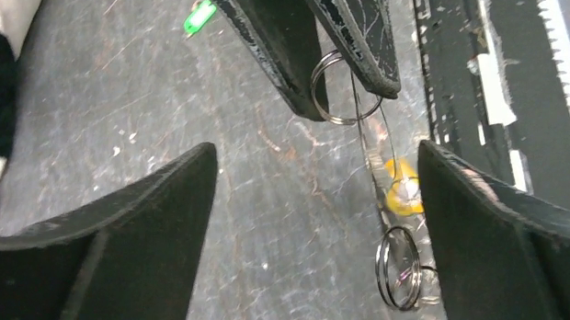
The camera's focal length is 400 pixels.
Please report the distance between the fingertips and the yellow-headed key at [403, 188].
Looks like 22.5 centimeters.
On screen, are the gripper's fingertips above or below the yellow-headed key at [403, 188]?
In the photo, the gripper's fingertips are above the yellow-headed key at [403, 188].
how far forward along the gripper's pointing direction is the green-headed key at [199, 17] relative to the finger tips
31.0 centimeters forward.
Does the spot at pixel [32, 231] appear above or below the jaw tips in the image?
The spot at pixel [32, 231] appears below the jaw tips in the image.
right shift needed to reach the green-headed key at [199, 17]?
nope
